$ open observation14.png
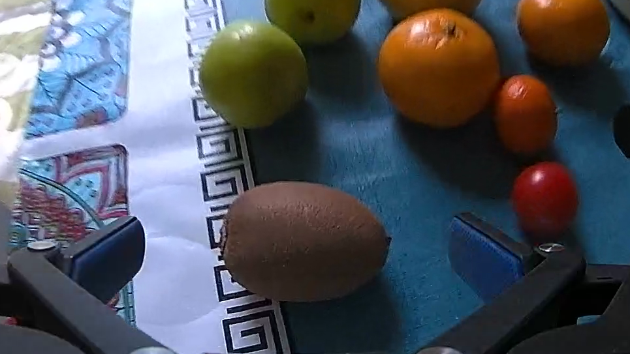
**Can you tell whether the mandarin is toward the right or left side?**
right

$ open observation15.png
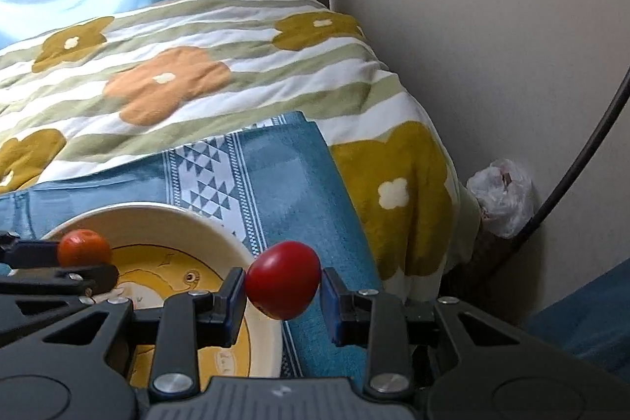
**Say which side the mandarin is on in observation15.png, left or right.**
left

